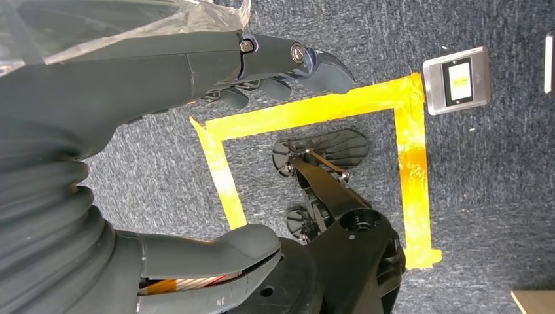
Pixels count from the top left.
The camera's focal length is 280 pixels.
Compute the depth of the hand yellow tape at pixel [315, 111] in camera coordinates. Tell me briefly.
Approximately 69.6 centimetres.
Could you work out the distance between the spot at pixel [156, 188] and the hand yellow tape at pixel [315, 111]? Tell me briefly.
Roughly 56.2 centimetres in a straight line.
More than 50 centimetres between the camera and the spot at pixel [427, 152]? (yes/no)
Yes
